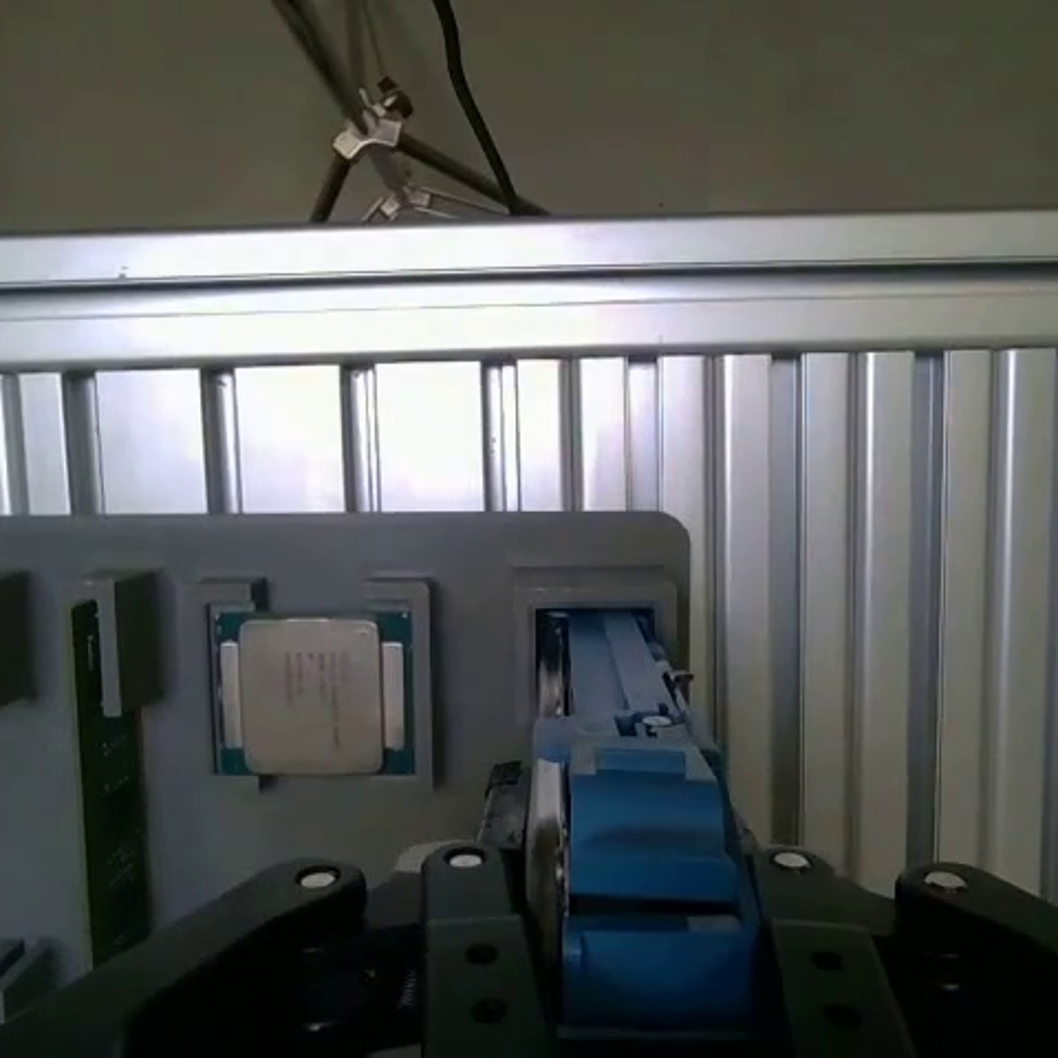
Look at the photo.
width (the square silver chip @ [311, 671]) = 1.4 in
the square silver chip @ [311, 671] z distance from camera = 8.9 in
